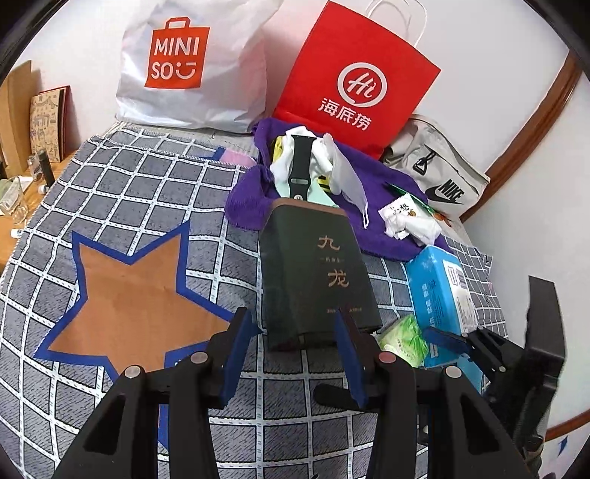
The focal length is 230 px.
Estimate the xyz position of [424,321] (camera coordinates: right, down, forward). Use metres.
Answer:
(0.167, 0.102, 0.250)

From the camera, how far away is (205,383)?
0.06 m

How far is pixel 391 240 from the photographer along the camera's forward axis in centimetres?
27.7

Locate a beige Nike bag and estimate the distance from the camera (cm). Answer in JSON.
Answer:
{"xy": [439, 171], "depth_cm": 42.3}

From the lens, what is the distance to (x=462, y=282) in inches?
10.25

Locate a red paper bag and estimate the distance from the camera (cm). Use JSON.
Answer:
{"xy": [356, 77], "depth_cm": 29.8}

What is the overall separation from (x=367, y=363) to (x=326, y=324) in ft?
0.23

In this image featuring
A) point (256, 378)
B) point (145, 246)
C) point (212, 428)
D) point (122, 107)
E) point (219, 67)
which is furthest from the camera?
point (122, 107)

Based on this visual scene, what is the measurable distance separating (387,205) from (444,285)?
0.17 m

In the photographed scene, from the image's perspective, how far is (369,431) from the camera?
154mm

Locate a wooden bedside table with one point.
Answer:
(35, 198)

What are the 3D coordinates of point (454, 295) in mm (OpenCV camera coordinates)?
(203, 67, 235)

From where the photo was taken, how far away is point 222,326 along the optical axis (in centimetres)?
16.8

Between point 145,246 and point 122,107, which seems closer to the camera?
point 145,246

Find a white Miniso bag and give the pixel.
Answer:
(191, 62)

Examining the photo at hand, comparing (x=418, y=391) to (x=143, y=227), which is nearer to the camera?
(x=418, y=391)

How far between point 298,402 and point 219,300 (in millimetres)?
108

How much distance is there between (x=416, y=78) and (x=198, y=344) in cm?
47.7

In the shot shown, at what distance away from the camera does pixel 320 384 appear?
171 mm

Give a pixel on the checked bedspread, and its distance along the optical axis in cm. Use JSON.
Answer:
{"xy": [120, 197], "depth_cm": 19.6}

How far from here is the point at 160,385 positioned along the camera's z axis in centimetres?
6.0

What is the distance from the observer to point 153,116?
0.27 m
